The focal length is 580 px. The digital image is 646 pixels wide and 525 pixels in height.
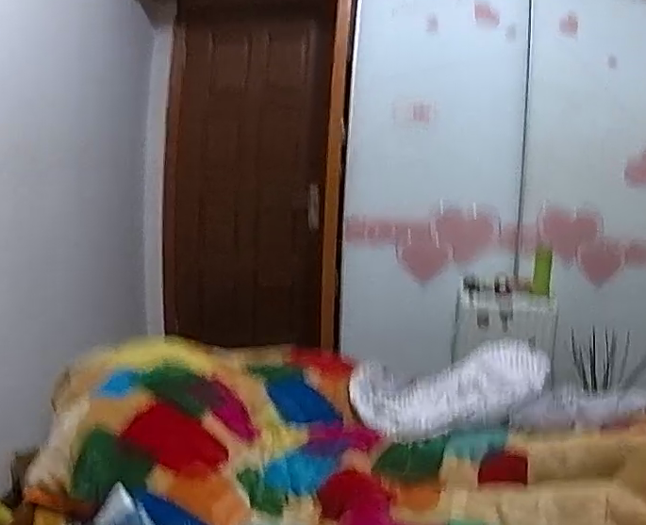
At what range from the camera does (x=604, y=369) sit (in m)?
2.206

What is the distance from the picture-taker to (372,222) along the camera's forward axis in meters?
2.300

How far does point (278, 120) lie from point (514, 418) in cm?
225.4

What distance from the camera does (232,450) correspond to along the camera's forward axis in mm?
894

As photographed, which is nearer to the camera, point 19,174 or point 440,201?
point 19,174

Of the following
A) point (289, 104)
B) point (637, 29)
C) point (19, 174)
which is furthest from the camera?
point (289, 104)

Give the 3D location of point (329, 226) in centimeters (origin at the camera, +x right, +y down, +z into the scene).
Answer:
(2.4, -14.1, 227.5)

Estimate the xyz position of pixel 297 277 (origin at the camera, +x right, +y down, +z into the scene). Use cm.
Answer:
(-12.8, 7.4, 294.6)

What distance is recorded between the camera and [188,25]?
2.886m

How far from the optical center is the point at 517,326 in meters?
1.928

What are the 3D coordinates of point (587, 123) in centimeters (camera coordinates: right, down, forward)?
(104.3, -61.1, 216.8)

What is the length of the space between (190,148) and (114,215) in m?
0.564

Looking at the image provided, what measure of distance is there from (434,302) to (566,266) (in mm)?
566

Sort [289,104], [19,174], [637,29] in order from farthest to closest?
1. [289,104]
2. [637,29]
3. [19,174]

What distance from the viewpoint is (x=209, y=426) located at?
905 mm

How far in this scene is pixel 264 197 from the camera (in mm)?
2927

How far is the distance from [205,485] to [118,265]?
2064 mm

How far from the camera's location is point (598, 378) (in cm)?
220.8

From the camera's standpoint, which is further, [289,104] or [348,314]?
[289,104]

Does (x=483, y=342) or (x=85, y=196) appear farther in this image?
(x=85, y=196)

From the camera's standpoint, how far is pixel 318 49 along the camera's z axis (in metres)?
2.833

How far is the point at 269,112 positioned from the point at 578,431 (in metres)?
2.373

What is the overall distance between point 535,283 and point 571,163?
1.927 feet
